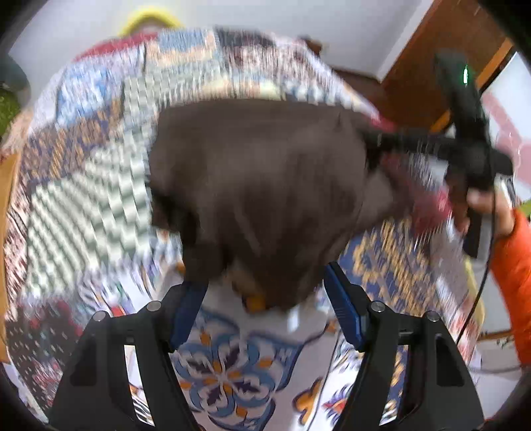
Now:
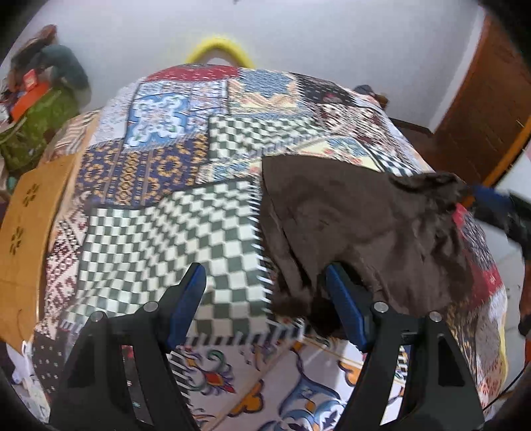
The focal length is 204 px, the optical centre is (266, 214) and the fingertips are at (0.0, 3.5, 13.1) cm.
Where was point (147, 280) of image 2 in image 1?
[78, 244]
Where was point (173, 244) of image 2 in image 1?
[95, 202]
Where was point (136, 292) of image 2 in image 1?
[70, 258]
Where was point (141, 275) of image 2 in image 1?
[71, 237]
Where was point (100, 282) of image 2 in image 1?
[43, 255]
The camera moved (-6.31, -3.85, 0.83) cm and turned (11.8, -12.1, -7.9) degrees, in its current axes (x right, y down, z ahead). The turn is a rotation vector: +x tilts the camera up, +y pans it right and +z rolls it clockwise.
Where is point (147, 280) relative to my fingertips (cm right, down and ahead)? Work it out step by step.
In image 1: (78, 244)
Lens distortion: too large to triangulate
Depth by eye: about 19.5 cm
Right of the camera: about -13.5 cm
Down from the camera: about 7.5 cm
From the fingertips = (right, down, depth) - fingertips = (-13.5, 7.5, 19.5) - (0.0, 3.5, 13.1) = (-13.5, 4.0, 6.4) cm
Between the fingers? no
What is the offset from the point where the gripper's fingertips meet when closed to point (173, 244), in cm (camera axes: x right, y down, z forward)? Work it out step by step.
In image 1: (95, 202)
Lens distortion: too large to triangulate
Depth by eye: about 20.7 cm
Right of the camera: about -10.3 cm
Down from the camera: about 3.3 cm
From the fingertips = (right, down, depth) - fingertips = (-10.3, 3.3, 20.7) - (0.0, 3.5, 13.1) = (-10.3, -0.2, 7.6) cm
Between the fingers? no
